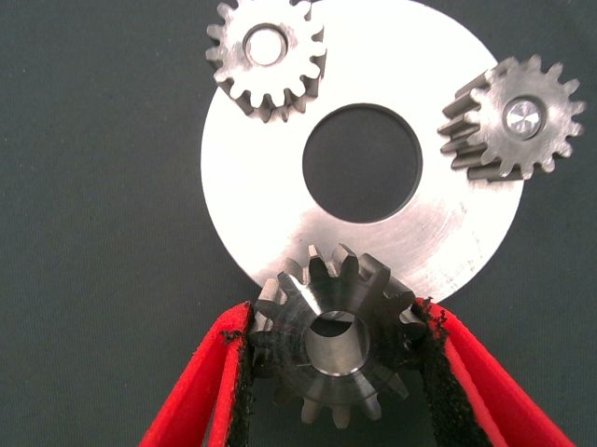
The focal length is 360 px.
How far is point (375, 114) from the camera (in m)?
0.161
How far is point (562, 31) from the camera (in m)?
0.159
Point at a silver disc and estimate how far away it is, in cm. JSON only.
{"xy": [401, 58], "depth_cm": 15.2}
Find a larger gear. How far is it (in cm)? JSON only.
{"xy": [342, 297], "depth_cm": 8.2}
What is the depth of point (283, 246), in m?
0.159
